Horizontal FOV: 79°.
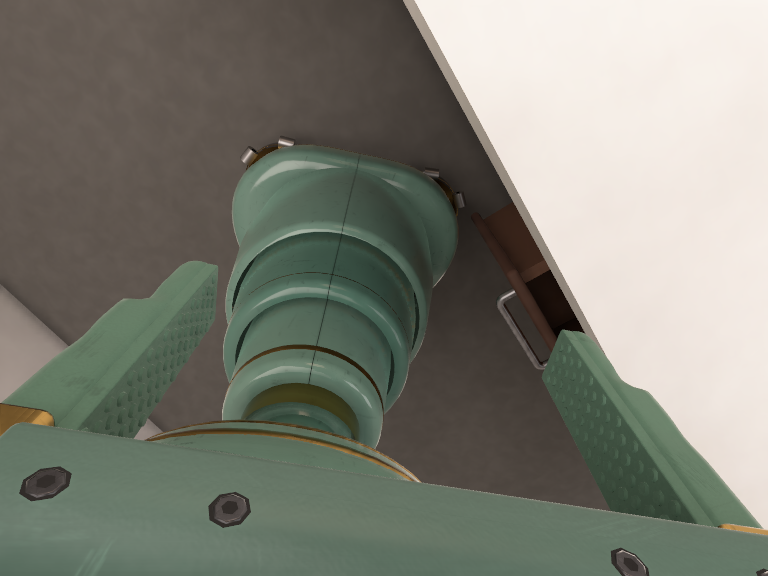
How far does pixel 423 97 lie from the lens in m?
1.076

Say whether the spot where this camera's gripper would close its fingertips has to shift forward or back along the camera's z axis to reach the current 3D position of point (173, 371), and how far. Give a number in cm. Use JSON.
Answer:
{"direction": "back", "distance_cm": 3.3}

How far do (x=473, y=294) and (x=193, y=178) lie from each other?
0.787 m

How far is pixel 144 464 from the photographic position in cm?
5.8

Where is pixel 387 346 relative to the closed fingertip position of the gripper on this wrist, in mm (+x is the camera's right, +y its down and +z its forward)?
(3, 63, 443)

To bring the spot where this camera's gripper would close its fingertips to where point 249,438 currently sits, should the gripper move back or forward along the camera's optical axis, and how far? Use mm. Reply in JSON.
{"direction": "forward", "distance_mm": 122}

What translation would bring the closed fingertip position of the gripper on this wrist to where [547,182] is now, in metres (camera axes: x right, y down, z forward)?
(0.111, -0.084, 0.168)

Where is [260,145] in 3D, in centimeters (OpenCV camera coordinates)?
(-29.7, -34.3, 112.0)

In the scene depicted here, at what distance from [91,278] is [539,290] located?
3.835 ft

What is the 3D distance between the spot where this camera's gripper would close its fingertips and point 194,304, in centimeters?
6.0

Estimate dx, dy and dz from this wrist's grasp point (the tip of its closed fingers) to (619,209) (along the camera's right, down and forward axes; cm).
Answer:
(16.4, -6.7, 17.6)

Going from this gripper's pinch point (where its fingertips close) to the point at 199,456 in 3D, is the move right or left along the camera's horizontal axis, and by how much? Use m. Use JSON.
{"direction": "left", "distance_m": 0.026}

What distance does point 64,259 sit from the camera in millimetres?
1243

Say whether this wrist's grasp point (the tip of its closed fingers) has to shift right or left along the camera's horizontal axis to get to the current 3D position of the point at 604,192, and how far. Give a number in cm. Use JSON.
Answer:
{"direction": "right", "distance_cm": 15.1}

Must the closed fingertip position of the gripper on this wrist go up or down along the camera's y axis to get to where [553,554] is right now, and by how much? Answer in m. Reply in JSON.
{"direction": "down", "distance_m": 0.022}

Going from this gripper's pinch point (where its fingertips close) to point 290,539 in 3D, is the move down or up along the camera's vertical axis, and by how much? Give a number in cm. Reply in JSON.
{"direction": "down", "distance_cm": 1.7}

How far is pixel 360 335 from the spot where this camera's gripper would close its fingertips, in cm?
38.9

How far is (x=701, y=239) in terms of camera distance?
0.338 m

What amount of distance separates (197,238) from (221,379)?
447 millimetres

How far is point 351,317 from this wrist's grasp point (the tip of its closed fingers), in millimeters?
405
